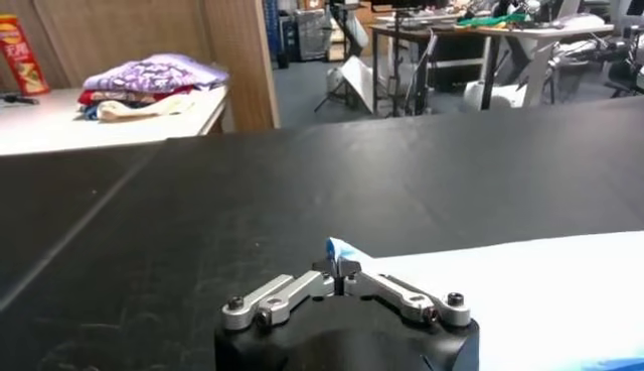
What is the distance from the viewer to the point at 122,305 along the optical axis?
23.9 cm

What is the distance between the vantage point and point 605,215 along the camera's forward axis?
291 millimetres

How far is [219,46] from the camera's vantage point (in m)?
1.154

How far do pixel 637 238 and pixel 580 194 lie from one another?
2.47 inches

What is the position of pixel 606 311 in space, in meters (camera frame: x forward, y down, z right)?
(0.233, 0.085, 0.202)

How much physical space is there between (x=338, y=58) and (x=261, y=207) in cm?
553.3

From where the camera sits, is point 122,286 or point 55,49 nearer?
point 122,286

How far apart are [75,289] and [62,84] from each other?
1182 mm

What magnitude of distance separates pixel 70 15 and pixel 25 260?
3.598 ft

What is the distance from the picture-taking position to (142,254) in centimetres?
29.0

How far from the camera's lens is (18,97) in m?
0.872

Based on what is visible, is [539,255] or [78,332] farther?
[539,255]

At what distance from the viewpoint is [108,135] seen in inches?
23.37

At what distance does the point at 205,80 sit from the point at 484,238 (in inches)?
29.79

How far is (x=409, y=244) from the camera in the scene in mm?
277

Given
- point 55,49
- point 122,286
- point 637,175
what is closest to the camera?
point 122,286

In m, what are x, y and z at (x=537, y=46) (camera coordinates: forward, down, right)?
(1.447, -0.631, 0.951)

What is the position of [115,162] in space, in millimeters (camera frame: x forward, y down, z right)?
(481, -40, -302)

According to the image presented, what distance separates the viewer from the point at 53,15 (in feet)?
3.360

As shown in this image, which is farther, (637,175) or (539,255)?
(637,175)

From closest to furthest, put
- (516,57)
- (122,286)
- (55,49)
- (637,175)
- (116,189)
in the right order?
1. (122,286)
2. (637,175)
3. (116,189)
4. (55,49)
5. (516,57)

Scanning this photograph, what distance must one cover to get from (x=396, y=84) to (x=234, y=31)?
4.633ft

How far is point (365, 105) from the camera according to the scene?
3071mm
